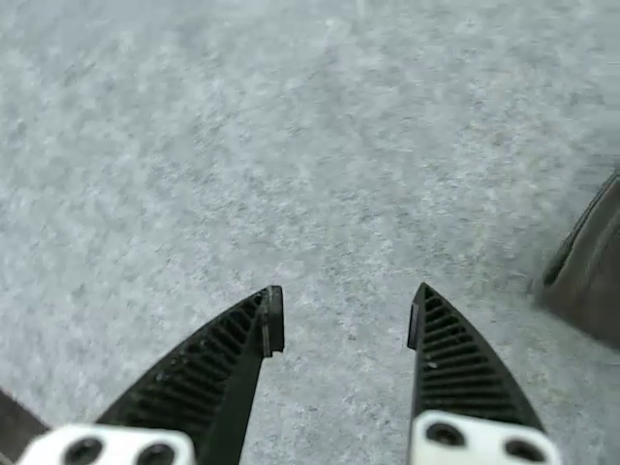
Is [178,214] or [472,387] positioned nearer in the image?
[472,387]

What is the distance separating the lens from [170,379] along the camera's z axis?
9.2 centimetres

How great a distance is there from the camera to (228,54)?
239 mm

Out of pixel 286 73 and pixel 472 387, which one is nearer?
pixel 472 387

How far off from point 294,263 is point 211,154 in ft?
0.249

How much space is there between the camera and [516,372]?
0.225 metres

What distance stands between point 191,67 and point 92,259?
4.85 inches

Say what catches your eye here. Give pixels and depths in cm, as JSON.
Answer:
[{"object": "olive shirt", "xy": [591, 266], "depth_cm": 21.7}]

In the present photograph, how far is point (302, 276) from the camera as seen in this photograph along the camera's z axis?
0.239 m

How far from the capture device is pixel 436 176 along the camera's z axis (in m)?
0.226

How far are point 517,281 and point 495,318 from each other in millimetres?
22

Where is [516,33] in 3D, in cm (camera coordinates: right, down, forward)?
(10.7, -9.5, 21.6)

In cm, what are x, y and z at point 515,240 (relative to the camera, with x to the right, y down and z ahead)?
(10.9, 0.6, 22.2)

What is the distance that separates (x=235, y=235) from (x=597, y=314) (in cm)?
18.8

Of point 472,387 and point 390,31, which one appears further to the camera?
point 390,31

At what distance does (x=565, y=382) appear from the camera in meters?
0.222

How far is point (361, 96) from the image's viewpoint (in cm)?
22.9

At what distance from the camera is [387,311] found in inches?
9.16
